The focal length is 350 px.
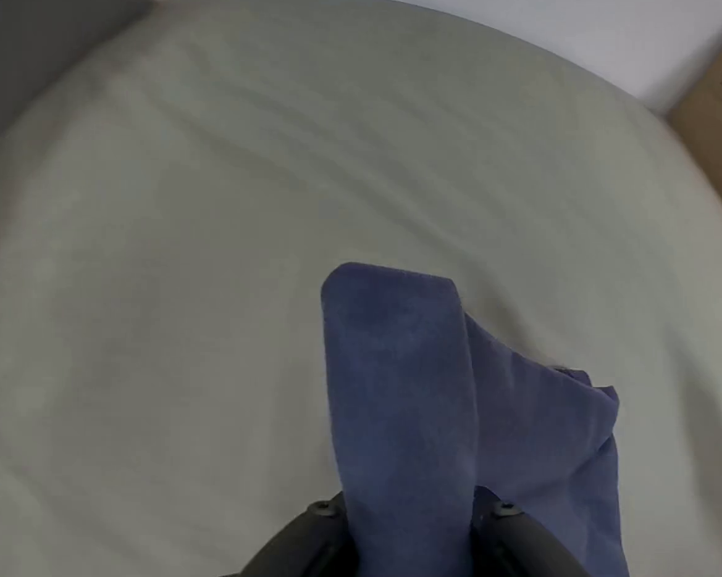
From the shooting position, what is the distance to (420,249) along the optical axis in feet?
0.866

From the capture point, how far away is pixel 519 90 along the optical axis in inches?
18.89

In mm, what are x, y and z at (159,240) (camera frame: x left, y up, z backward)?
(153, 40, -241)

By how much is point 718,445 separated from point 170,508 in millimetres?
485

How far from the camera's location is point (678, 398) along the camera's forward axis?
0.740 feet

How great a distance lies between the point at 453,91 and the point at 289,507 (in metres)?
0.495

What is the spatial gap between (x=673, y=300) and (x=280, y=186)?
42.9 centimetres

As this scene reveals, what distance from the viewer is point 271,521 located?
0.158 meters

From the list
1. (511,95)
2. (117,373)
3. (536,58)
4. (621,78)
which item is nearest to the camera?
(117,373)

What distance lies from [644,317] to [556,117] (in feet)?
1.169

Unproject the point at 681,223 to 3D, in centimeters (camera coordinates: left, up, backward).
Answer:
(-49.6, 12.8, -39.1)

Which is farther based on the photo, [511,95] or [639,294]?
[511,95]

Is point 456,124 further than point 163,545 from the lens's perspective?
Yes

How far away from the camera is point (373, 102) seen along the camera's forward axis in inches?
14.54

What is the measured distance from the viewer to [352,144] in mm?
320

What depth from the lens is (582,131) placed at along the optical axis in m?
0.453

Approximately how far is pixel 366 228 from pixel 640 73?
3.594 feet

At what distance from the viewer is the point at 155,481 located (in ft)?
0.522

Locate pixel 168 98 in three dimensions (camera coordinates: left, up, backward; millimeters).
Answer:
(231, 227, -341)

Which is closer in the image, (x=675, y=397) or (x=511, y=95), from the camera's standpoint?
(x=675, y=397)

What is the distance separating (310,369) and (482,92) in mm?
453

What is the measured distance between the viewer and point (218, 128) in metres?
0.314

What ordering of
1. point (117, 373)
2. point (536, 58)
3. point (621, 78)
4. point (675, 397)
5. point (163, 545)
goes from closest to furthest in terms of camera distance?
1. point (163, 545)
2. point (117, 373)
3. point (675, 397)
4. point (536, 58)
5. point (621, 78)
